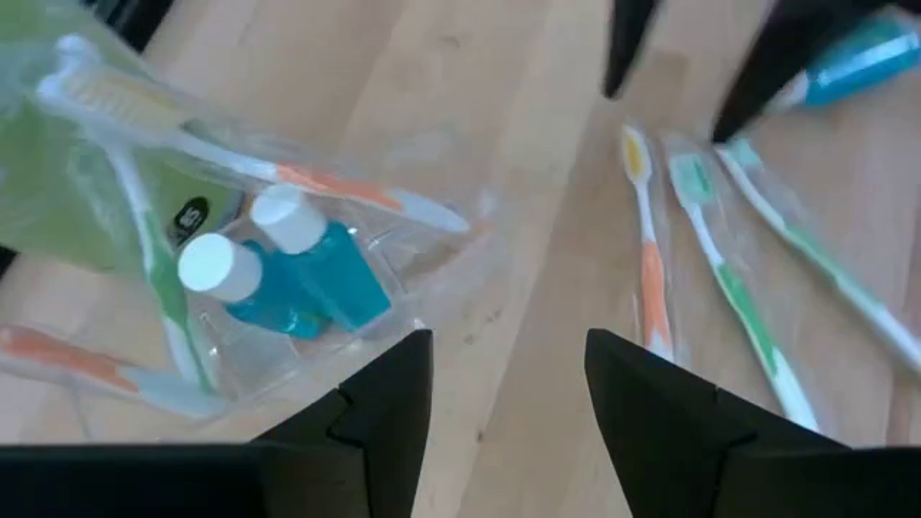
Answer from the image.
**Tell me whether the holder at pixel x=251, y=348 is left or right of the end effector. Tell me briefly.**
Left, I think.

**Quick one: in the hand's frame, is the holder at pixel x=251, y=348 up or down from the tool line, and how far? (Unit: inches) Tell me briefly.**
It's 3.0 inches down.

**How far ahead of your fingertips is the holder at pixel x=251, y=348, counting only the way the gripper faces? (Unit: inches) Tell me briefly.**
5.0 inches or so.

